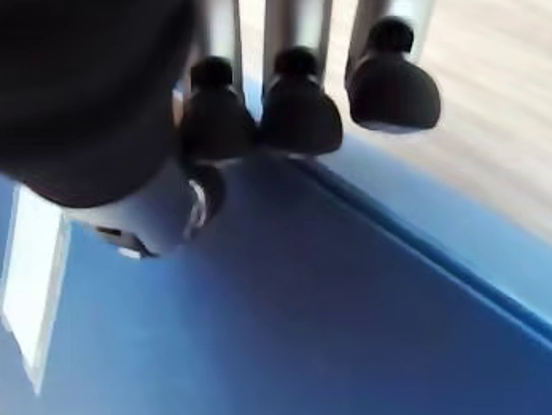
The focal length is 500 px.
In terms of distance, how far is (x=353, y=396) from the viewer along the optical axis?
0.373 feet

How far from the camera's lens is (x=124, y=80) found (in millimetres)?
64

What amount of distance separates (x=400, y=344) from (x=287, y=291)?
2.9 centimetres

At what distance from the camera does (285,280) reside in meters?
0.125

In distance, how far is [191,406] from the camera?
151 mm

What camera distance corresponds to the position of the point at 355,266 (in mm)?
113

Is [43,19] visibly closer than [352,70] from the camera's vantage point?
Yes

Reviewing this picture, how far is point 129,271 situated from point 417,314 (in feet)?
0.335

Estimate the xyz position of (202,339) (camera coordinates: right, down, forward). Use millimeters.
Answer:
(-21, 39, 145)

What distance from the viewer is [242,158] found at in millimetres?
123

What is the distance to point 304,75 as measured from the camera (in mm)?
134

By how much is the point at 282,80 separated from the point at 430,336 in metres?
0.071

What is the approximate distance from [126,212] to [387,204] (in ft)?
0.181

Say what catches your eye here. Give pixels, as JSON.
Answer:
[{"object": "white label", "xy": [40, 290]}, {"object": "blue folder", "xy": [345, 387]}]

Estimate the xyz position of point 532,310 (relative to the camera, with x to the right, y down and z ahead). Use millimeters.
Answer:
(42, 17, 93)

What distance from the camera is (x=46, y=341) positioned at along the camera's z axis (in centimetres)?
21.8

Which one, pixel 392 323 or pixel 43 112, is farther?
pixel 392 323

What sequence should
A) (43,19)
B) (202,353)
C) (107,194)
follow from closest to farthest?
(43,19), (107,194), (202,353)
